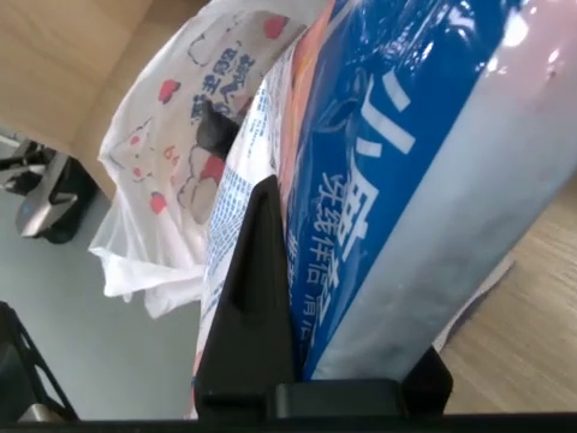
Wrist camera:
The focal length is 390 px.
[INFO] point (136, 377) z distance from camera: 136 cm.
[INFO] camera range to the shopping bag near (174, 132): 42 cm.
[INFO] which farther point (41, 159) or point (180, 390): Point (41, 159).
